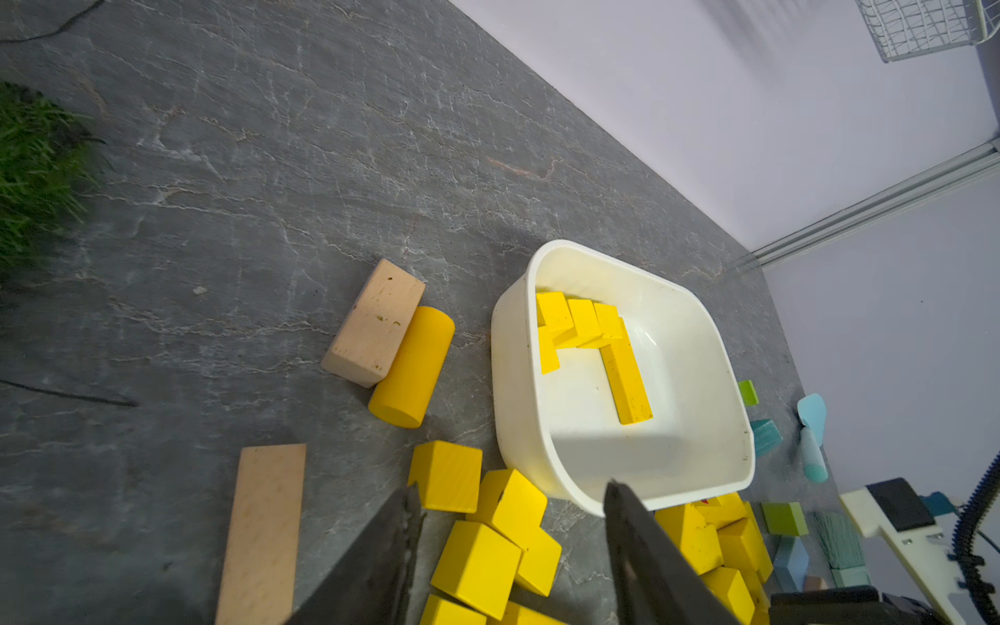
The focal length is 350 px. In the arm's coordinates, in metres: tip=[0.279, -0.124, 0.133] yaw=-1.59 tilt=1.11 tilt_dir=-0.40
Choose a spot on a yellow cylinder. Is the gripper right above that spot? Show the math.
Yellow cylinder: at (401, 398)
Going straight down, the gripper lands at: (364, 512)
Offset right in the image: about 0.000 m
Offset up in the image: about 0.048 m
Image right, in the arm's axes = (cos(yaw), sin(yaw)) = (cos(-1.59), sin(-1.59)) = (-0.019, -1.000)
Image up, in the arm's axes = (-sin(yaw), cos(yaw)) = (1.000, -0.019)
Move = offset right * image right + offset up * image up = 0.000 * (-0.019, -1.000) + 0.048 * (1.000, -0.019) = (0.048, -0.001) m
Goal = tip + move = (0.279, -0.124) + (0.048, -0.001) = (0.327, -0.125) m
Length of the move = sqrt(0.048^2 + (-0.001)^2) = 0.048 m
Lined up (within 0.02 m)? 0.048 >= 0.02, so no
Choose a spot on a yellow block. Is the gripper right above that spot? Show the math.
Yellow block: at (477, 565)
Going straight down, the gripper lands at: (364, 512)
Offset right in the image: about 0.049 m
Offset up in the image: about -0.022 m
Image right, in the arm's axes = (cos(yaw), sin(yaw)) = (cos(-1.59), sin(-1.59)) = (-0.019, -1.000)
Image up, in the arm's axes = (-sin(yaw), cos(yaw)) = (1.000, -0.019)
Move = offset right * image right + offset up * image up = 0.049 * (-0.019, -1.000) + (-0.022) * (1.000, -0.019) = (-0.023, -0.049) m
Goal = tip + move = (0.279, -0.124) + (-0.023, -0.049) = (0.256, -0.173) m
Length of the move = sqrt((-0.023)^2 + (-0.049)^2) = 0.054 m
Lined up (within 0.02 m)? 0.054 >= 0.02, so no
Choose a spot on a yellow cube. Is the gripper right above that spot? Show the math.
Yellow cube: at (512, 502)
Going straight down, the gripper lands at: (364, 512)
Offset right in the image: about 0.070 m
Offset up in the image: about 0.004 m
Image right, in the arm's axes = (cos(yaw), sin(yaw)) = (cos(-1.59), sin(-1.59)) = (-0.019, -1.000)
Image up, in the arm's axes = (-sin(yaw), cos(yaw)) = (1.000, -0.019)
Move = offset right * image right + offset up * image up = 0.070 * (-0.019, -1.000) + 0.004 * (1.000, -0.019) = (0.003, -0.070) m
Goal = tip + move = (0.279, -0.124) + (0.003, -0.070) = (0.282, -0.194) m
Length of the move = sqrt(0.003^2 + (-0.070)^2) = 0.070 m
Lined up (within 0.02 m)? 0.070 >= 0.02, so no
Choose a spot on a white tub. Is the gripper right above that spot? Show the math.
White tub: at (682, 457)
Going straight down, the gripper lands at: (364, 512)
Offset right in the image: about 0.290 m
Offset up in the image: about 0.045 m
Image right, in the arm's axes = (cos(yaw), sin(yaw)) = (cos(-1.59), sin(-1.59)) = (-0.019, -1.000)
Image up, in the arm's axes = (-sin(yaw), cos(yaw)) = (1.000, -0.019)
Move = offset right * image right + offset up * image up = 0.290 * (-0.019, -1.000) + 0.045 * (1.000, -0.019) = (0.039, -0.291) m
Goal = tip + move = (0.279, -0.124) + (0.039, -0.291) = (0.318, -0.415) m
Length of the move = sqrt(0.039^2 + (-0.291)^2) = 0.294 m
Lined up (within 0.02 m)? 0.294 >= 0.02, so no
